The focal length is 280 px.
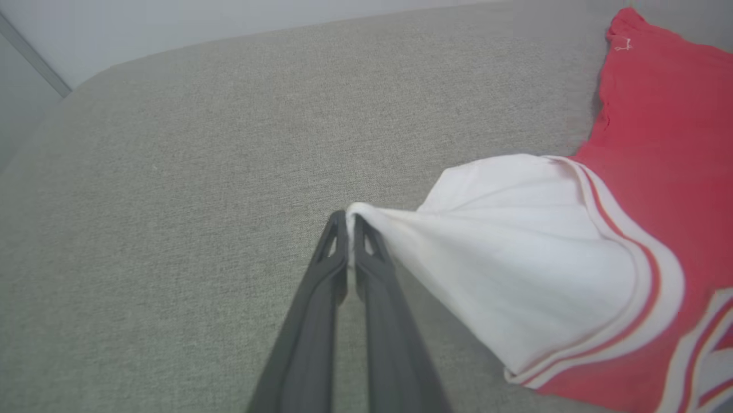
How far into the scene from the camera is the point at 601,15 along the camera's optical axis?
0.33 metres

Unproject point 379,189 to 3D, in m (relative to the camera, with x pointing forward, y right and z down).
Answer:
(0.192, 0.009, -0.005)

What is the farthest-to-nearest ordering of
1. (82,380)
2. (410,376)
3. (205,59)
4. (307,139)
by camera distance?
(205,59) > (307,139) > (82,380) > (410,376)

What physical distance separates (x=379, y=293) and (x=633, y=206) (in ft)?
0.63

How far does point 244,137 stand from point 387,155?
12.0 cm

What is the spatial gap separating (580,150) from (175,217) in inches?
11.39

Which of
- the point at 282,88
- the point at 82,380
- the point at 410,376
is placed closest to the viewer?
the point at 410,376

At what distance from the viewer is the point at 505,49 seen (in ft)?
0.93

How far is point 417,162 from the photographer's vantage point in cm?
20.3

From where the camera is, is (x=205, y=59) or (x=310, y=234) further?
(x=205, y=59)

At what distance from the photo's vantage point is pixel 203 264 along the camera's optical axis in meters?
0.17

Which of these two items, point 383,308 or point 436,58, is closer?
point 383,308

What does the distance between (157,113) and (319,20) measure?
38.6cm

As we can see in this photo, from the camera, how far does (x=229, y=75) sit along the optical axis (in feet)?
0.98

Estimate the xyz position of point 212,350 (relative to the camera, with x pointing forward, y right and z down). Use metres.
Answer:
(0.145, -0.081, 0.080)

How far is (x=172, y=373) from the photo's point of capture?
5.50 inches

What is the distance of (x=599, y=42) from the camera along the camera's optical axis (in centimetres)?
28.4

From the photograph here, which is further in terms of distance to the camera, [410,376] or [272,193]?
[272,193]

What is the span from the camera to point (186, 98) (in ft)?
0.91

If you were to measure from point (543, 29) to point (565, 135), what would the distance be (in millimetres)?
181

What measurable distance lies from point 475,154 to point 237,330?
0.616 ft

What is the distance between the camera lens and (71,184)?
8.74 inches

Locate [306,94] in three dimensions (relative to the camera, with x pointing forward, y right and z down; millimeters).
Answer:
(258, -55, -94)
